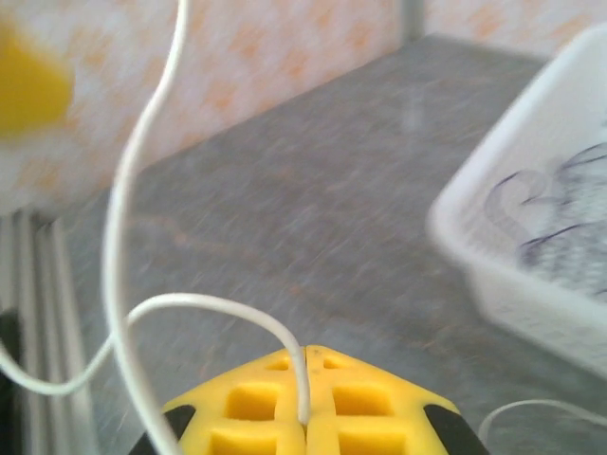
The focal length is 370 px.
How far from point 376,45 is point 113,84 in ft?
1.542

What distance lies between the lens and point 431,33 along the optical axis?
69.3 cm

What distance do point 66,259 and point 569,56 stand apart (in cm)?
55.8

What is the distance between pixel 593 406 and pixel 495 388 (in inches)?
2.13

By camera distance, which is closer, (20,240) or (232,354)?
(232,354)

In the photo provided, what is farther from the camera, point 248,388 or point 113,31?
point 113,31

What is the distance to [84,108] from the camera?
503 millimetres

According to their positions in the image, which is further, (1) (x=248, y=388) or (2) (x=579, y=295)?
(2) (x=579, y=295)

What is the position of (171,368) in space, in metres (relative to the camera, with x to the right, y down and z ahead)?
(-0.111, 0.118, 0.301)

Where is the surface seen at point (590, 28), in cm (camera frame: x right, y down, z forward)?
(27.2, -18.8, 35.4)

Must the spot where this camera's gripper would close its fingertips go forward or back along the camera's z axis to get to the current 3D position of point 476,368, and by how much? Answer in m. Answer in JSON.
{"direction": "forward", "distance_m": 0.162}

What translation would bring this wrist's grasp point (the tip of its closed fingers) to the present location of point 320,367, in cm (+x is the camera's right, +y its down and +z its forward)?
(0.2, -0.5, -1.5)

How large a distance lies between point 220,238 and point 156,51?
0.996ft

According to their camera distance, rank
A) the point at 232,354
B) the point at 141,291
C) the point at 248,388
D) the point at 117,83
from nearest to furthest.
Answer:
the point at 248,388 < the point at 232,354 < the point at 141,291 < the point at 117,83

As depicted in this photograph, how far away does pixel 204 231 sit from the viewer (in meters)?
0.414

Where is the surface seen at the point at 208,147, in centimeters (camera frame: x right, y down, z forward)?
(-14.6, -11.4, 54.6)

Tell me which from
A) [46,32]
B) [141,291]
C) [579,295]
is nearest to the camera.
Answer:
[579,295]

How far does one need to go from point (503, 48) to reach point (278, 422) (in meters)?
0.698

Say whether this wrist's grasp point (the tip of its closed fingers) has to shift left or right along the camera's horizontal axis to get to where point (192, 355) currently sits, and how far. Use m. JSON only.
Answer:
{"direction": "left", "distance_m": 0.096}

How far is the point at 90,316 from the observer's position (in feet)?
1.173

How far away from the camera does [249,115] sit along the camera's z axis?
64.3 cm

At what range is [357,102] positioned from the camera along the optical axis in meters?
0.558

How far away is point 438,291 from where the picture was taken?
11.98 inches

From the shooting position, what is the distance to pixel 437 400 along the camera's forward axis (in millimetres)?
66

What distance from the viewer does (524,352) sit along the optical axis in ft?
0.843

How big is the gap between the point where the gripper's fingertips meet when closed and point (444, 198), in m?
0.169

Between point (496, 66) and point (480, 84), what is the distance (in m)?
0.060
